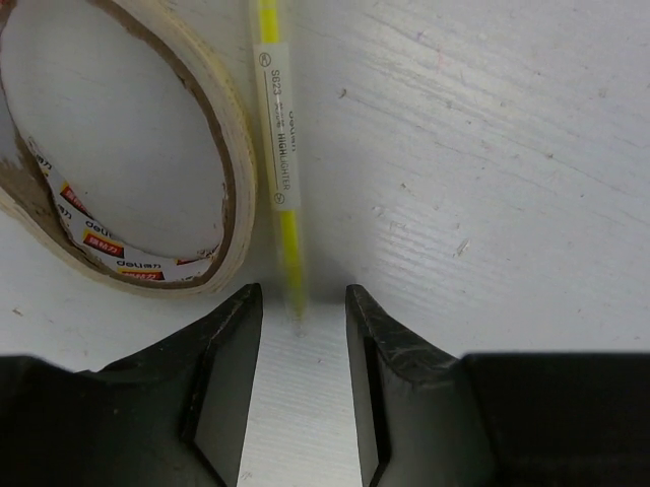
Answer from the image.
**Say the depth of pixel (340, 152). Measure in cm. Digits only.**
12.9

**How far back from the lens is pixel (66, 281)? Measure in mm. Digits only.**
147

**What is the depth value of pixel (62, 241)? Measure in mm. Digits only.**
122

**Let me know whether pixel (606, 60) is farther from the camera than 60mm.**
Yep

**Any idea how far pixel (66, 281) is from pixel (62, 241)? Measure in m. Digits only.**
0.032

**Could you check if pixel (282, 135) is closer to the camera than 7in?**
Yep

